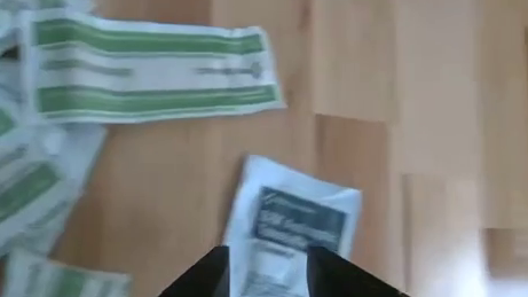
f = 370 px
Find which of the small white packet located at column 296, row 211 and the green-white strip packet located at column 115, row 71 lies farther from the camera. The small white packet.
In the real world, how long is the green-white strip packet located at column 115, row 71? 8.6 cm.
